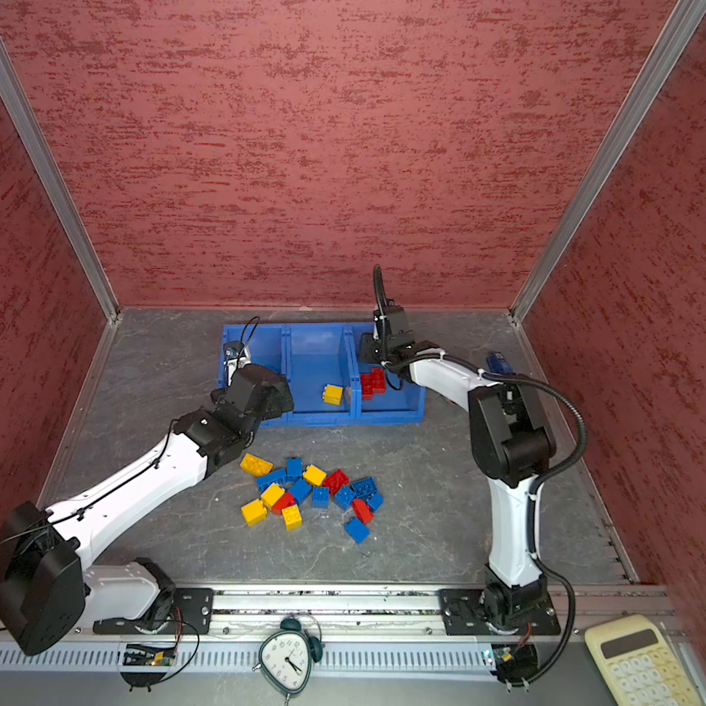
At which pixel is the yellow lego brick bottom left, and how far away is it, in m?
(253, 512), 0.852 m
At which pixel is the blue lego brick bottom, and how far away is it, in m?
(355, 527), 0.856 m
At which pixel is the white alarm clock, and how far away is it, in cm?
(290, 646), 69.3 cm
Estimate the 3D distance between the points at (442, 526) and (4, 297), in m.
0.975
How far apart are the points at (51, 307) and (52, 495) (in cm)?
42.2
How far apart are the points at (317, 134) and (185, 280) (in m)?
0.540
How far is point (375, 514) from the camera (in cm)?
87.2
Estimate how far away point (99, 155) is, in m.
0.922
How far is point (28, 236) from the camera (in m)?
0.895
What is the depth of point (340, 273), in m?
1.168
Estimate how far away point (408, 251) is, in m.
1.105
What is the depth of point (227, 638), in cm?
73.6
